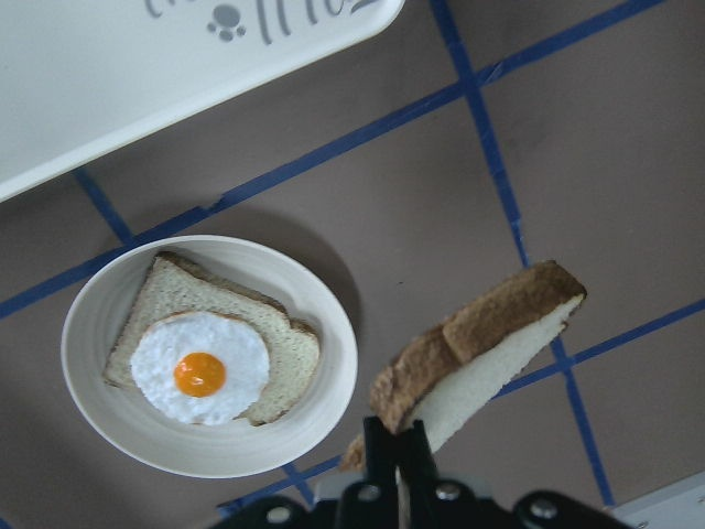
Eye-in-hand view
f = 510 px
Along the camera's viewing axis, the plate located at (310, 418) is 0.395 meters out.
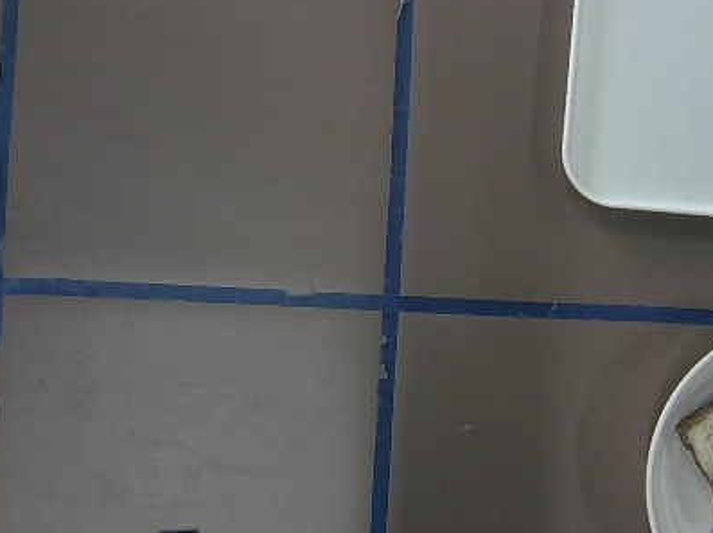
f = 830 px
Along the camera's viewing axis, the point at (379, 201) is 0.510 meters out.
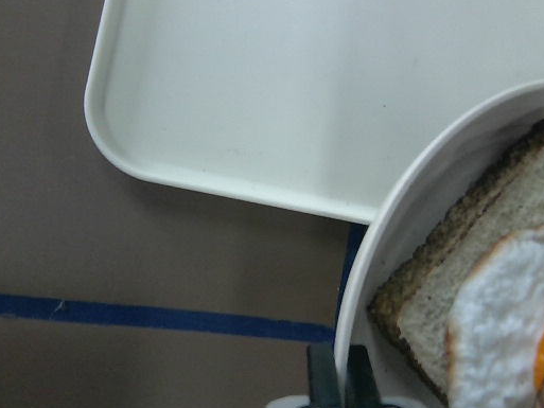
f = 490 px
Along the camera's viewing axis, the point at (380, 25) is 0.260 meters out.
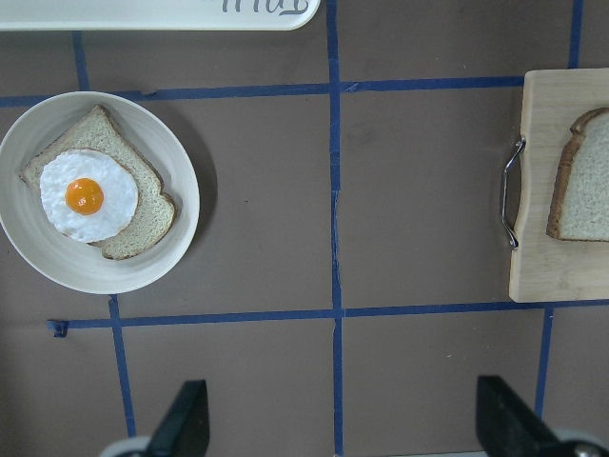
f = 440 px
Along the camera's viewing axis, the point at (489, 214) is 0.467 meters out.
